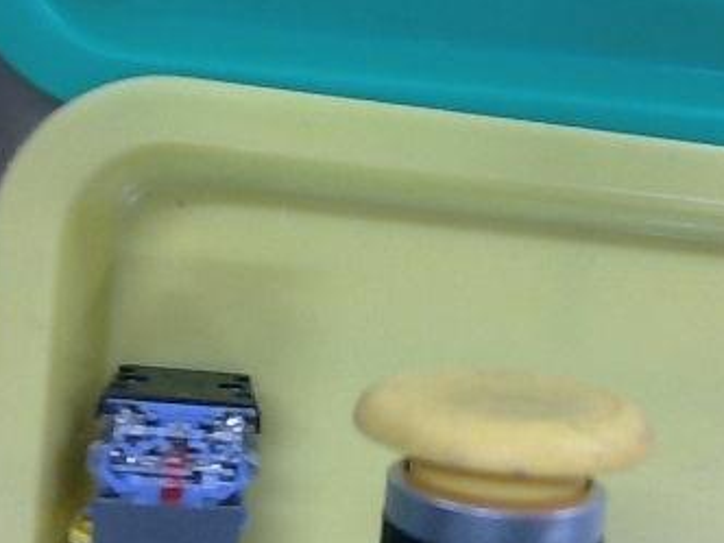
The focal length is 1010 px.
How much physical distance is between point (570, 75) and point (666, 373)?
0.086 meters

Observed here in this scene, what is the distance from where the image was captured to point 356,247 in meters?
0.248

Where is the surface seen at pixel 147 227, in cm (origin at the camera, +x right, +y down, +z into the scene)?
(-5.1, -1.0, 24.1)

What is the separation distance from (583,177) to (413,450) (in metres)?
0.100

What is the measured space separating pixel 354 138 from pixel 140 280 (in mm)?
66

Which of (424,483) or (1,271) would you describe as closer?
(424,483)

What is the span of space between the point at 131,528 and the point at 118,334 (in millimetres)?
48

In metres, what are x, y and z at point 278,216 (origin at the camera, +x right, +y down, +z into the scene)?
(-0.020, -0.013, 0.245)

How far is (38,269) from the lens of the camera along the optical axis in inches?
8.39

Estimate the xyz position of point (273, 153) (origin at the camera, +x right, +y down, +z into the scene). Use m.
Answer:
(-0.019, -0.025, 0.214)

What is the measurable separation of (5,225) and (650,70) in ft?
0.508

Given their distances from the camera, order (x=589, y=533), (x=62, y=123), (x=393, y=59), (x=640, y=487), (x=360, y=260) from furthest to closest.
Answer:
(x=640, y=487) → (x=360, y=260) → (x=393, y=59) → (x=62, y=123) → (x=589, y=533)

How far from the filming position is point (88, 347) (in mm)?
237

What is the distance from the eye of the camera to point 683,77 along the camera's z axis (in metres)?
0.247

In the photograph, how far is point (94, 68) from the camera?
0.210m

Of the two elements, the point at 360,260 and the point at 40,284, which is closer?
the point at 40,284

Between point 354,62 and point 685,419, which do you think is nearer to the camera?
point 354,62

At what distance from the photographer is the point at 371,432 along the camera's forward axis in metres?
0.153

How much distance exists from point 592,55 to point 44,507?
0.547ft

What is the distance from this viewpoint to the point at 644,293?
0.260 m

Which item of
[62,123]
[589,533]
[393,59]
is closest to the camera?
[589,533]

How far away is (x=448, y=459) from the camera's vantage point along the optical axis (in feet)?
0.459

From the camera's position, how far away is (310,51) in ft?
0.748
